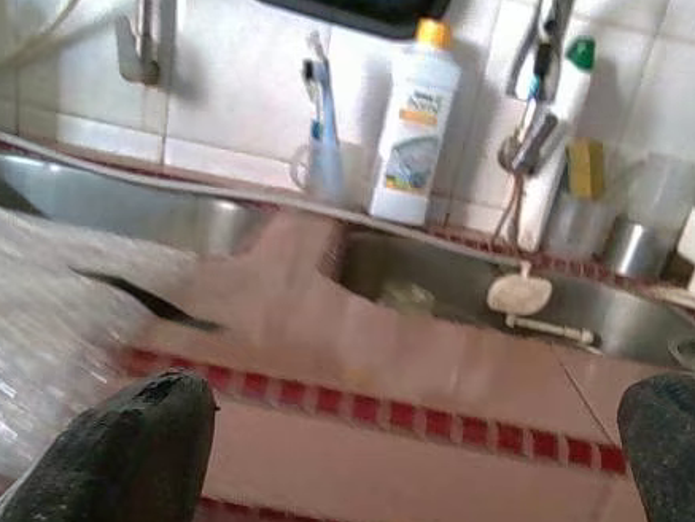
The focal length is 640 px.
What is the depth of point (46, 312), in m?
0.32
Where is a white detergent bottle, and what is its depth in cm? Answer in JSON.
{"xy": [427, 72], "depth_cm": 72.0}
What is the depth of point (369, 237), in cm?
76.3
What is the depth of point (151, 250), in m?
0.45
